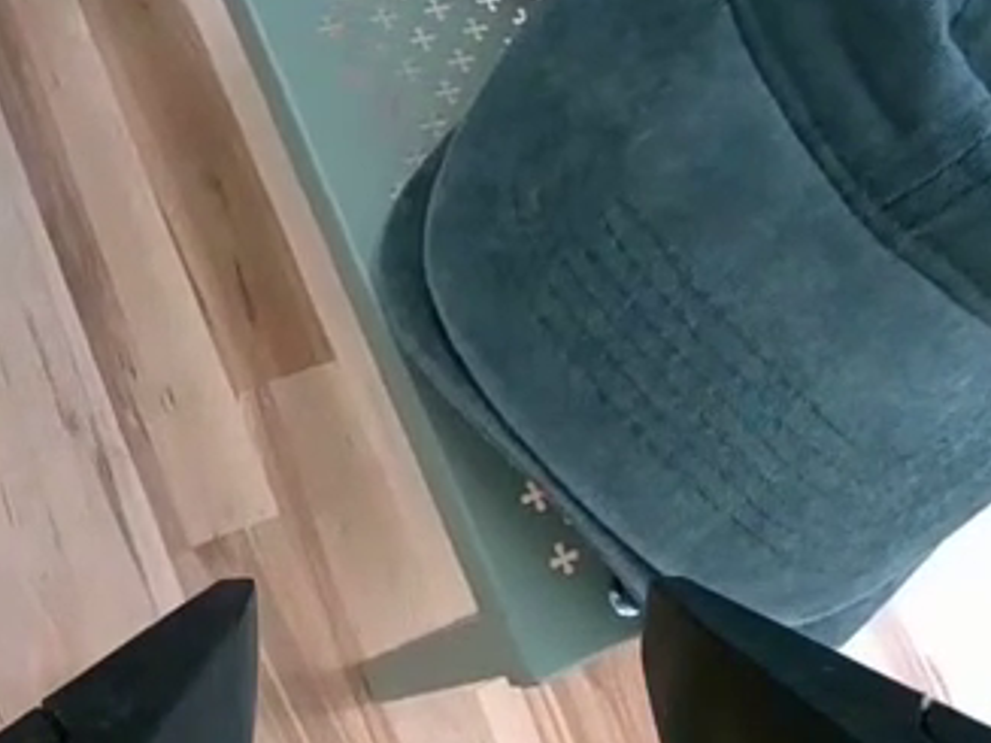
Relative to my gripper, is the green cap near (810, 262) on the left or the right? right
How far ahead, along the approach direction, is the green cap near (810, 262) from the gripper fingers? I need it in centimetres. 8.4 cm
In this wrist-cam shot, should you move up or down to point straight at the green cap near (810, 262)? up
